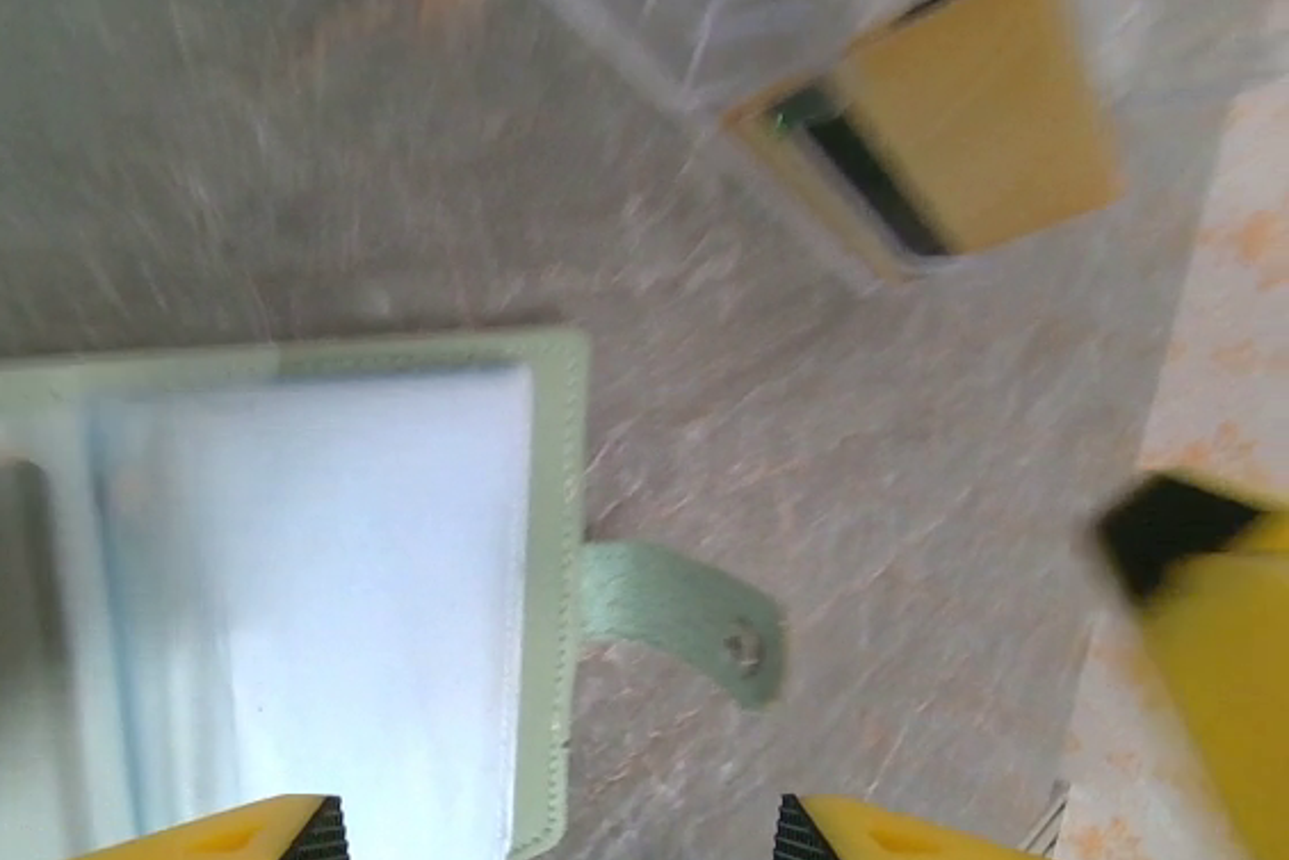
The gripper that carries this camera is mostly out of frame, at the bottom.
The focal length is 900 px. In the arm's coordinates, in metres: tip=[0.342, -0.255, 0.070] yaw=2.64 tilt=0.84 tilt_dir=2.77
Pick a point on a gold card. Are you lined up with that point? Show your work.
Gold card: pixel (970, 103)
Where the gripper would land if lowered straight down: (295, 672)
Error right in the picture ≈ 0.131 m
Error up in the picture ≈ 0.074 m
Picture right, in the arm's axes = (cos(yaw), sin(yaw)) = (cos(2.64), sin(2.64)) = (-0.877, 0.481)
Picture up, in the arm's axes = (-sin(yaw), cos(yaw)) = (-0.481, -0.877)
Move = error right × picture right + error up × picture up = 0.131 × (-0.877, 0.481) + 0.074 × (-0.481, -0.877) = (-0.150, -0.002) m
New position = tip + move = (0.342, -0.255) + (-0.150, -0.002) = (0.192, -0.257) m
Distance to move = √((-0.150)² + (-0.002)²) = 0.150 m
Lined up (within 0.02 m)? 0.150 ≥ 0.02, so no
